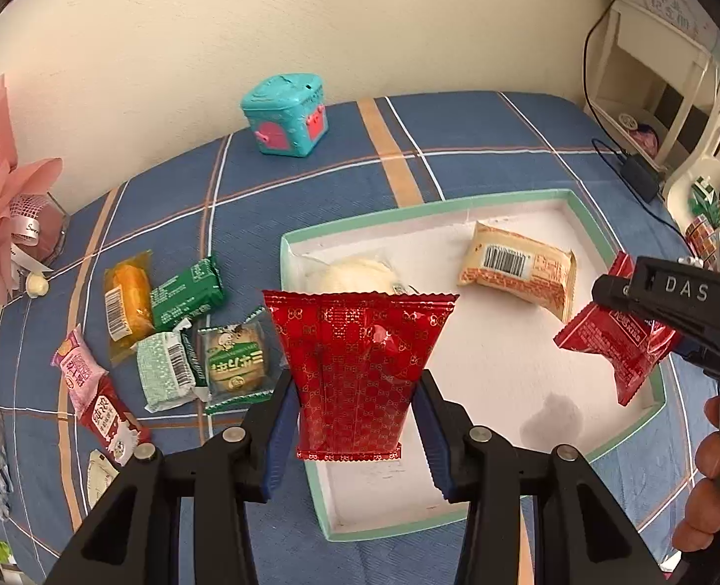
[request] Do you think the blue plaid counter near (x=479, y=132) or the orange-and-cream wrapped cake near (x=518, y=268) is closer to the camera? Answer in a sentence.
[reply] Looking at the blue plaid counter near (x=479, y=132) and the orange-and-cream wrapped cake near (x=518, y=268), what sits nearer the lens is the orange-and-cream wrapped cake.
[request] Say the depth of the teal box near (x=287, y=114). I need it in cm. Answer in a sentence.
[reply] The teal box near (x=287, y=114) lies at roughly 27.5 cm from the camera.
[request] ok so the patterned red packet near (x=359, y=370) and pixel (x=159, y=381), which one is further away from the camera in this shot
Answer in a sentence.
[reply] Comparing the patterned red packet near (x=359, y=370) with pixel (x=159, y=381), the object at greater depth is pixel (x=159, y=381).
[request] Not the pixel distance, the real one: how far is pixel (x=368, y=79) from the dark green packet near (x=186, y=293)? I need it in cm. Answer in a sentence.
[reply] Measured in 3D, the distance from pixel (x=368, y=79) to the dark green packet near (x=186, y=293) is 39.6 cm.
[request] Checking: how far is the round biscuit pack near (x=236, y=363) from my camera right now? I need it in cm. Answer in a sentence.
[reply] Relative to the camera, the round biscuit pack near (x=236, y=363) sits at a depth of 20.8 cm.
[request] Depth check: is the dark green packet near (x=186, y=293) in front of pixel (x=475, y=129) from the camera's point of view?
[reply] Yes.
